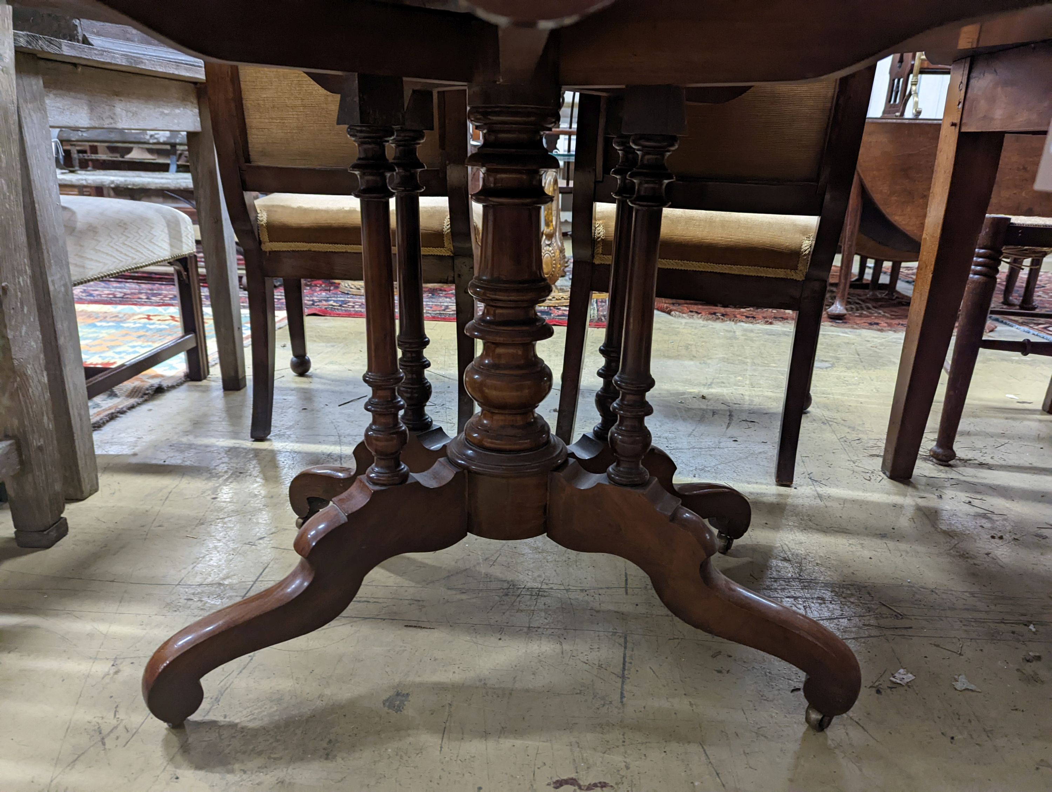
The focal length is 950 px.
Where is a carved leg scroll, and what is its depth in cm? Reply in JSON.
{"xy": [698, 581], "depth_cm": 100.2}
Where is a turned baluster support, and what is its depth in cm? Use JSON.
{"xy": [412, 261], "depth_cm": 119.5}
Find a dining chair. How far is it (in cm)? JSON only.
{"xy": [721, 222], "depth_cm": 148.5}
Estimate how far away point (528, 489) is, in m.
1.026
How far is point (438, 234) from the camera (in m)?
1.564
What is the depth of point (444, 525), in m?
1.035
